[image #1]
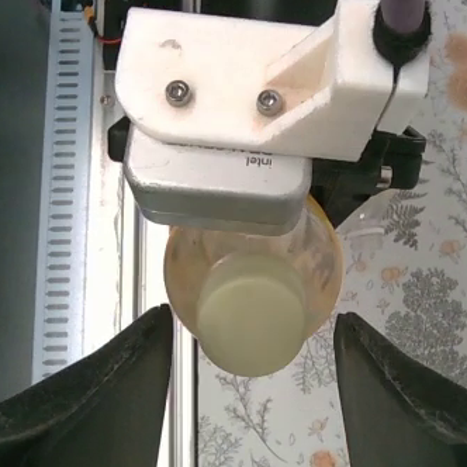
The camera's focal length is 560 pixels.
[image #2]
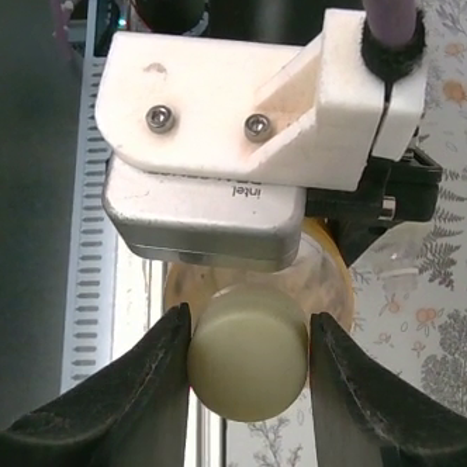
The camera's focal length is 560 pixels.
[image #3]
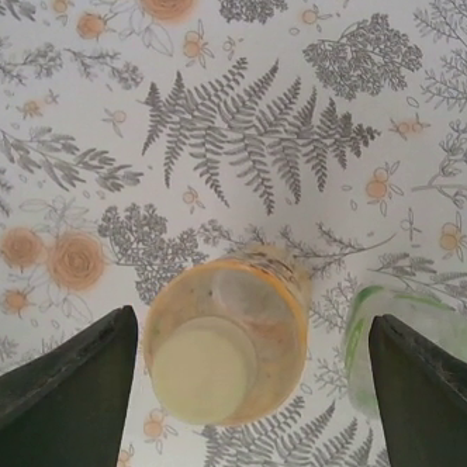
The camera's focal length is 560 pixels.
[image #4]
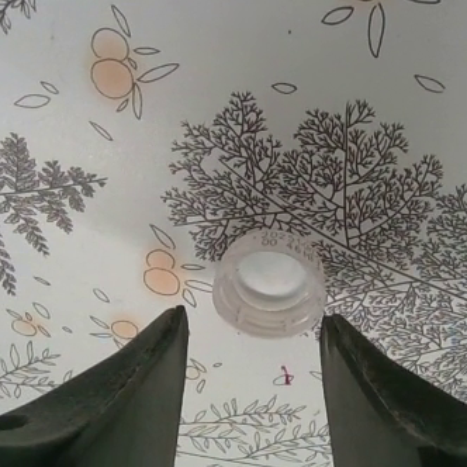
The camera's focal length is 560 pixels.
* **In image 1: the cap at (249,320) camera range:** 0.146 m.
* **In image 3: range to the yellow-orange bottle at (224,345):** 0.166 m.
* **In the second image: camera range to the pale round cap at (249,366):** 0.134 m.
